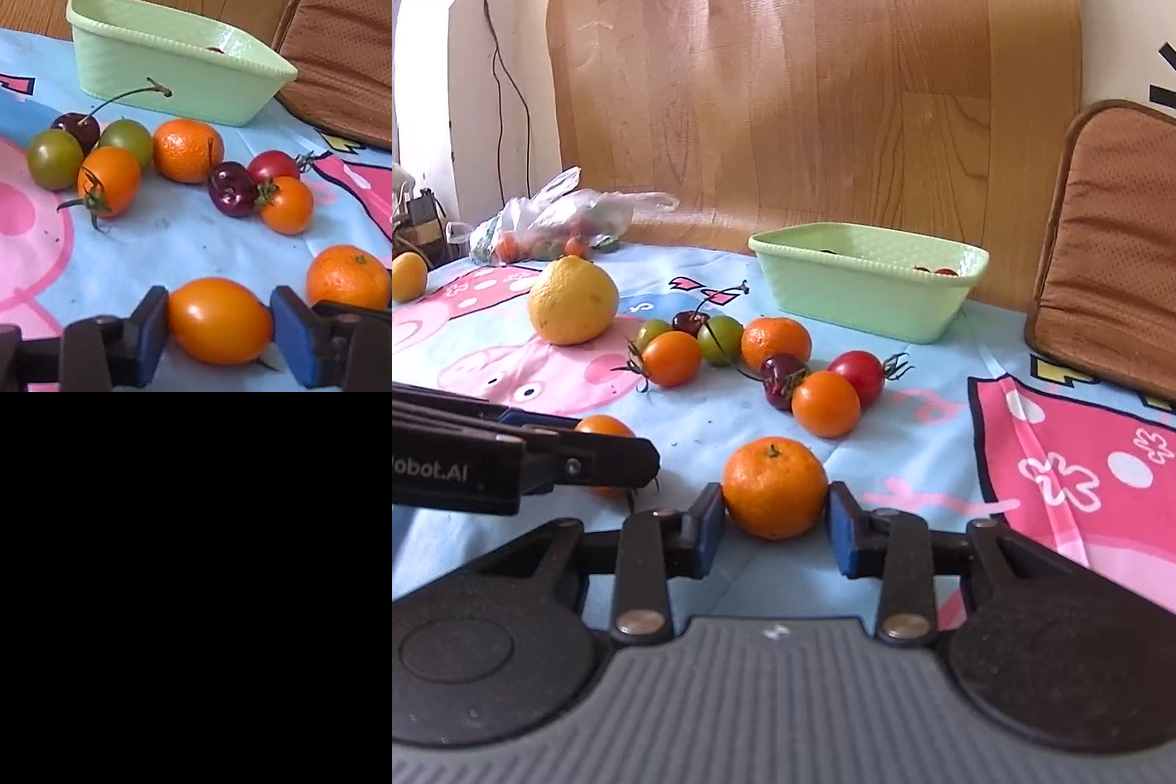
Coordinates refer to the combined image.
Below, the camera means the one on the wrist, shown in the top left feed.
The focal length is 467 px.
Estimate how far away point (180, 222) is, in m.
0.22
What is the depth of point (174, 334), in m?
0.14
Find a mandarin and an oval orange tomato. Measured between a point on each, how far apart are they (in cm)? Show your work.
Mandarin: pixel (188, 151), depth ≈ 23.2 cm
Oval orange tomato: pixel (219, 319), depth ≈ 13.6 cm
Difference in the image plane ≈ 6.1 cm
Depth difference = 23.2 - 13.6 = 9.6 cm
Distance = sqrt(difference in the image plane^2 + depth difference^2) = sqrt(6.1^2 + 9.6^2) = 11.4 cm
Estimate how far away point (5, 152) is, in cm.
21.1
